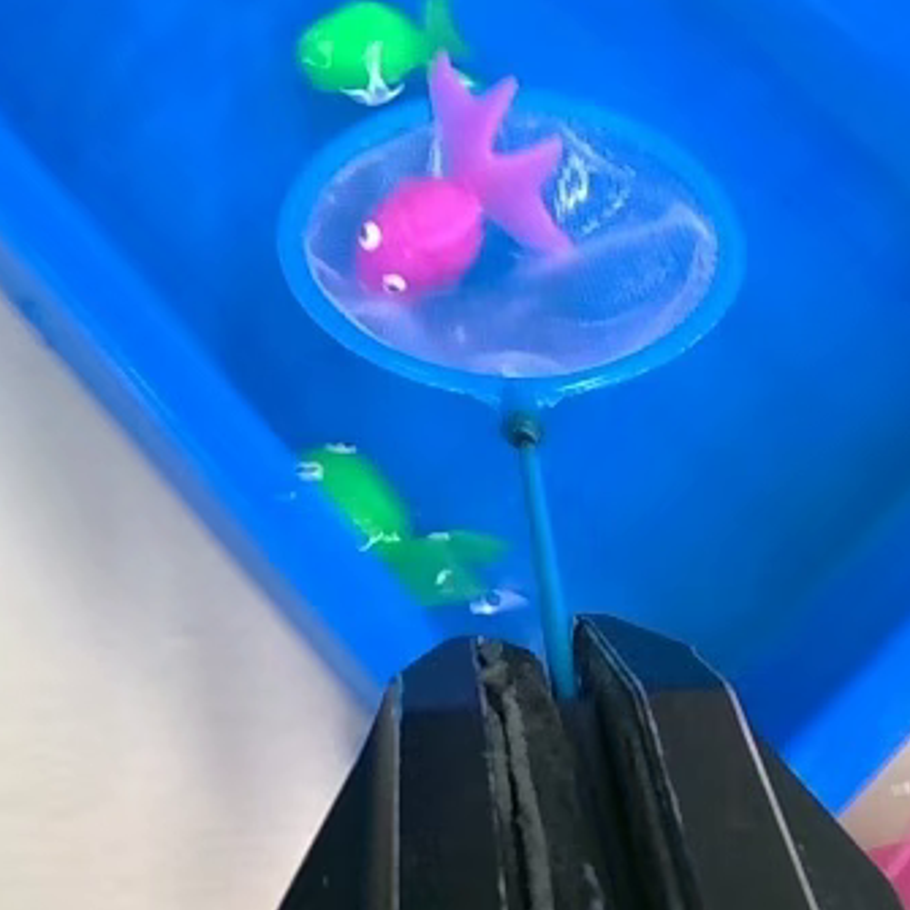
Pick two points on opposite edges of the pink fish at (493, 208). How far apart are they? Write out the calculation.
Actual span ~ 2.8 cm
Edges: (418, 177), (566, 239)
Span in the image = sqrt((566 - 418)**2 + (239 - 177)**2) = 160 px
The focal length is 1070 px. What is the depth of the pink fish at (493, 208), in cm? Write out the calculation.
Depth = focal length * actual span / span in the image = 1070 * 2.8 / 160 = 18.7 cm
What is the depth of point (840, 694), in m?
0.152
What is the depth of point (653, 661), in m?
0.078
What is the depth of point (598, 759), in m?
0.073
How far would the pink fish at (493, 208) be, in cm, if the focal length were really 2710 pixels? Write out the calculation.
Depth = focal length * actual span / span in the image = 2710 * 2.8 / 160 = 47.4 cm
